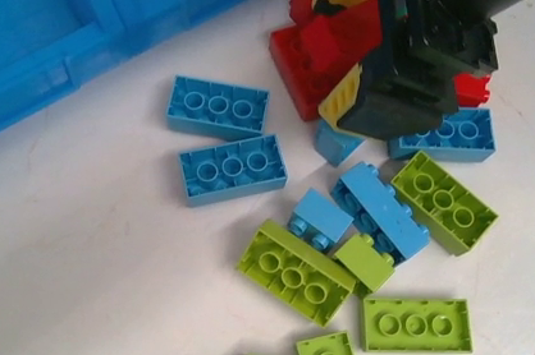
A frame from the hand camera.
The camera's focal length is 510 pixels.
- Looking at the front of a transparency of this image, is the green brick at (453, 213) on the left or right of the blue brick at (246, 167)?
- Right.
- If the blue brick at (246, 167) and the green brick at (453, 213) swapped places, which way would the green brick at (453, 213) have to move across the image, left or right?
- Left.
